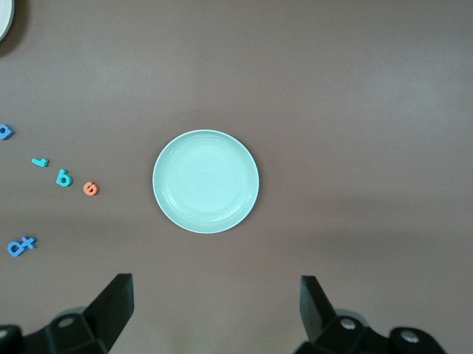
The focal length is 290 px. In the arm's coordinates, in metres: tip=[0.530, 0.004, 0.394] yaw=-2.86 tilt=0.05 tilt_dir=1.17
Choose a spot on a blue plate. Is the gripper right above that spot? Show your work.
Blue plate: at (205, 180)
Going straight down, the gripper lands at: (237, 177)
Gap right in the picture ~ -0.061 m
Gap up in the picture ~ -0.005 m
Picture right, in the arm's axes = (cos(yaw), sin(yaw)) = (cos(-2.86), sin(-2.86)) = (-0.961, -0.278)
Picture up, in the arm's axes = (-sin(yaw), cos(yaw)) = (0.278, -0.961)
Move = gap right * picture right + gap up * picture up = -0.061 * (-0.961, -0.278) + (-0.005) * (0.278, -0.961) = (0.057, 0.022) m
New position = tip + move = (0.530, 0.004) + (0.057, 0.022) = (0.587, 0.026) m
Distance to move = sqrt(0.057**2 + 0.022**2) = 0.061 m
Lined up (within 0.02 m)? 0.061 >= 0.02, so no
